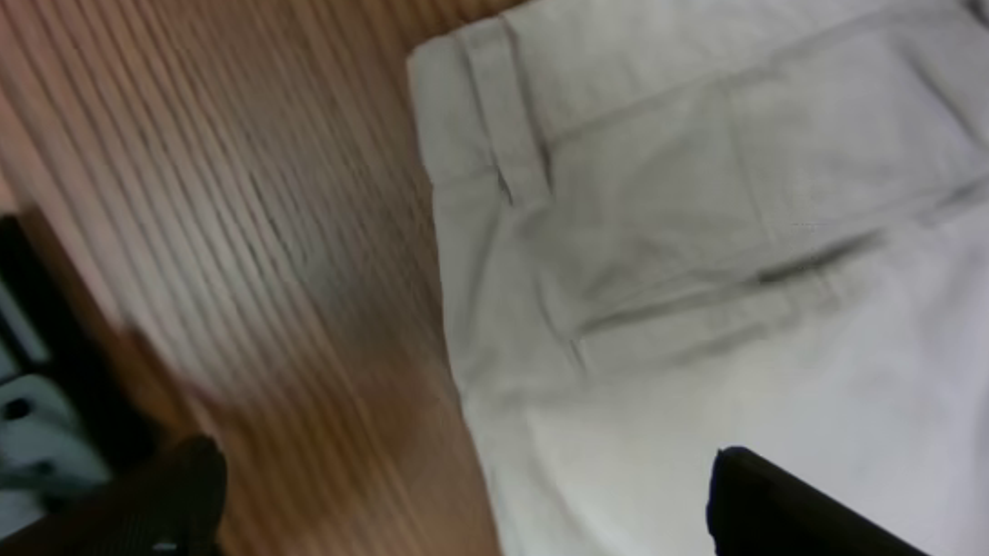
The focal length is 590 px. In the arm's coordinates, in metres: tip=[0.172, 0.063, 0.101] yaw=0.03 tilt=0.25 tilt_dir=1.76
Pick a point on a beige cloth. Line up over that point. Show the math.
Beige cloth: pixel (737, 131)
Where the gripper would land: (480, 293)
Offset right in the picture ≈ 0.081 m
Offset up in the picture ≈ 0.055 m
Picture right, in the arm's axes = (cos(yaw), sin(yaw)) = (cos(0.03), sin(0.03)) = (1.000, 0.030)
Picture up, in the arm's axes = (-sin(yaw), cos(yaw)) = (-0.030, 1.000)
Move = offset right * picture right + offset up * picture up = 0.081 * (1.000, 0.030) + 0.055 * (-0.030, 1.000) = (0.079, 0.057) m
Goal = tip + move = (0.172, 0.063) + (0.079, 0.057) = (0.251, 0.120) m
Length of the move = sqrt(0.079^2 + 0.057^2) = 0.097 m
Lined up before the move (within 0.02 m)? 0.097 >= 0.02, so no
